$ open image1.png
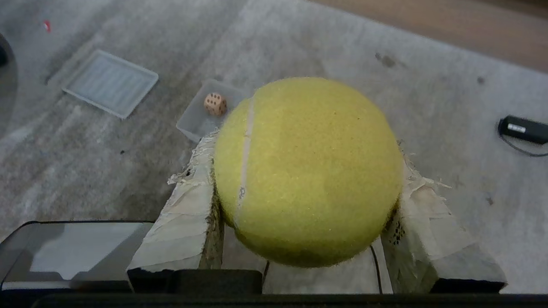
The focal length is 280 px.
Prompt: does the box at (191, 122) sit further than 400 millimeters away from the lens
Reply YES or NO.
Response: YES.

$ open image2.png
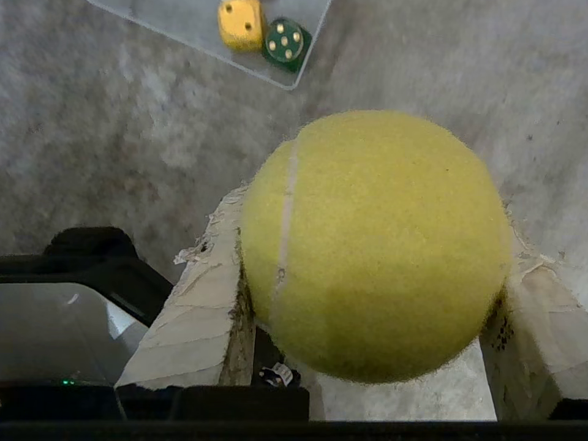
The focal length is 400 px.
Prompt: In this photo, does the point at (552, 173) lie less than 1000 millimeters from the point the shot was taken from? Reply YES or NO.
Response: YES.

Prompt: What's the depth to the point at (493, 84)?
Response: 497 millimeters.

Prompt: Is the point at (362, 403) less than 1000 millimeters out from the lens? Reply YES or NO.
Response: YES.

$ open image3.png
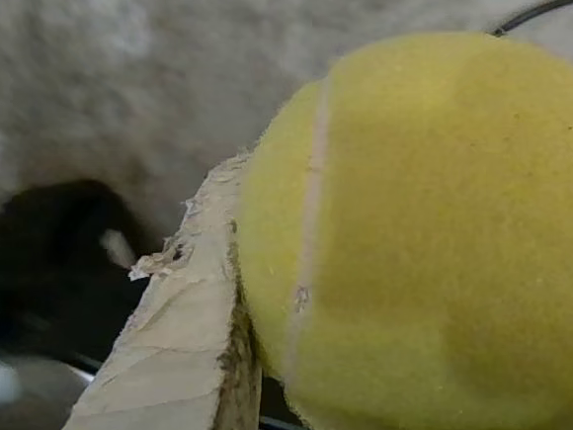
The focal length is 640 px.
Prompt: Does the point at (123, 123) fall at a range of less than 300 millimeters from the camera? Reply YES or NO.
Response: NO.

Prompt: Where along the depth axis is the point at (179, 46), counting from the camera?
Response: 504 millimeters.

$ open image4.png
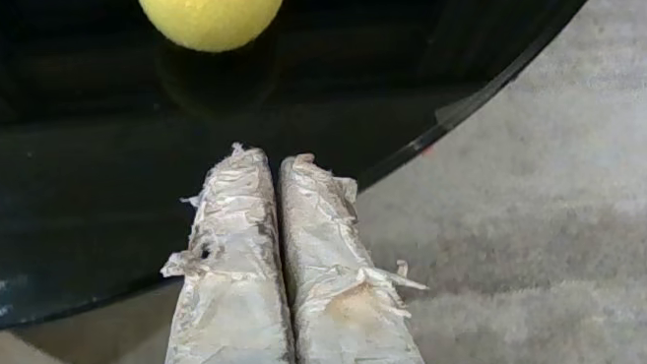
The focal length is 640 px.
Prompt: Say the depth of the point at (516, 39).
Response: 312 millimeters.

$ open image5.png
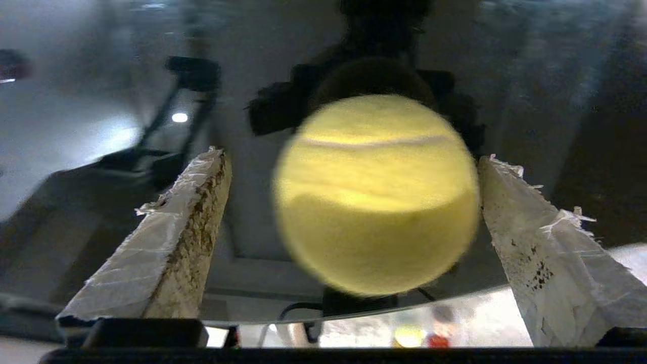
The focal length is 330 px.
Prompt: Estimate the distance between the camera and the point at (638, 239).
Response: 171 millimeters.

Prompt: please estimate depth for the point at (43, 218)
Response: 209 millimeters.

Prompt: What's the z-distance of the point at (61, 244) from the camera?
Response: 212 millimeters.

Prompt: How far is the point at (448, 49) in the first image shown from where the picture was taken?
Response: 887 millimeters.

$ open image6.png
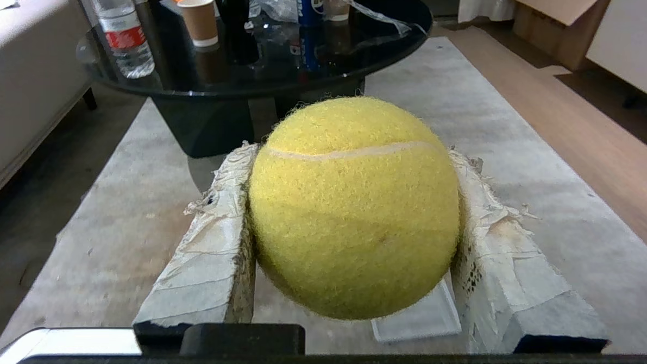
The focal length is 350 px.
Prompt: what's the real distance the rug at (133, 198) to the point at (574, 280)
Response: 1201 millimeters.

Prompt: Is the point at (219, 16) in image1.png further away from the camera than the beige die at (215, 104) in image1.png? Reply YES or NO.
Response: YES.

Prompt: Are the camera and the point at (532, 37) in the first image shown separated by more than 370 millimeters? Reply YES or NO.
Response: YES.

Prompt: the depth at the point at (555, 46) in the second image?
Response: 480 millimeters.

